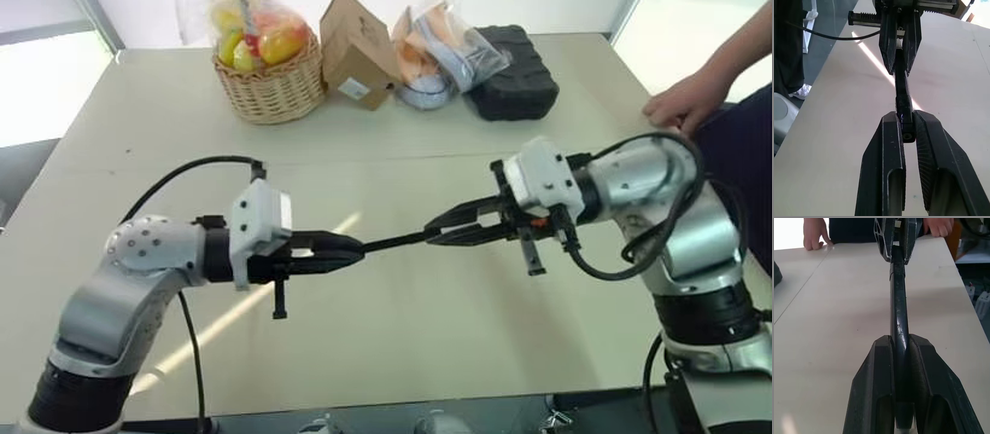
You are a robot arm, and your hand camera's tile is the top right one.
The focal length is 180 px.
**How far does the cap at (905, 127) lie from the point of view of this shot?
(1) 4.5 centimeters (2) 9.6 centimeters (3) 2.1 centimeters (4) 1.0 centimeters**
(2) 9.6 centimeters

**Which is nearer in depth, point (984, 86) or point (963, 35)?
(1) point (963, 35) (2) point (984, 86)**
(2) point (984, 86)

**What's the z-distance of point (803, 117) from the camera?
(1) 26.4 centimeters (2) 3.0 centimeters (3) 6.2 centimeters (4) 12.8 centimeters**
(1) 26.4 centimeters

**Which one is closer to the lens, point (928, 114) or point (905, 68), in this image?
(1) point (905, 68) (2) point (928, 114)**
(2) point (928, 114)

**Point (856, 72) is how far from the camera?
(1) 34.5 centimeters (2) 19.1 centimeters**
(1) 34.5 centimeters

